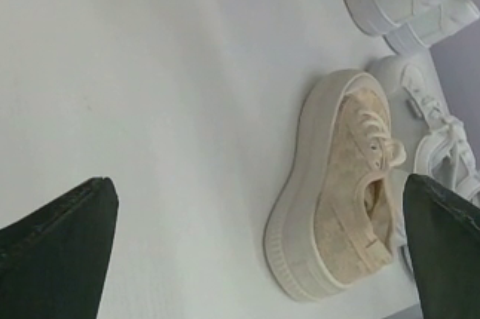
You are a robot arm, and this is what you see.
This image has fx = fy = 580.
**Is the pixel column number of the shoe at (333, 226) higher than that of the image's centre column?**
yes

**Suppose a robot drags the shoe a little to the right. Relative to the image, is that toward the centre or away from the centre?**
away from the centre

